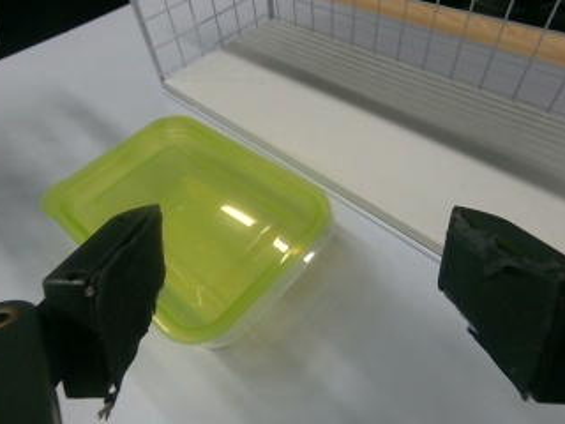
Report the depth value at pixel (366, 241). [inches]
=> 9.8
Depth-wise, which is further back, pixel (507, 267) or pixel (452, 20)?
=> pixel (452, 20)
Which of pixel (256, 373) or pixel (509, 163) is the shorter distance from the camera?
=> pixel (256, 373)
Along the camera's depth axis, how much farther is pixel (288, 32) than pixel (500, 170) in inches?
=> 5.7
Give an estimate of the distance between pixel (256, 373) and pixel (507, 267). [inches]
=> 6.3
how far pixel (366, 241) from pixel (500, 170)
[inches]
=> 4.0
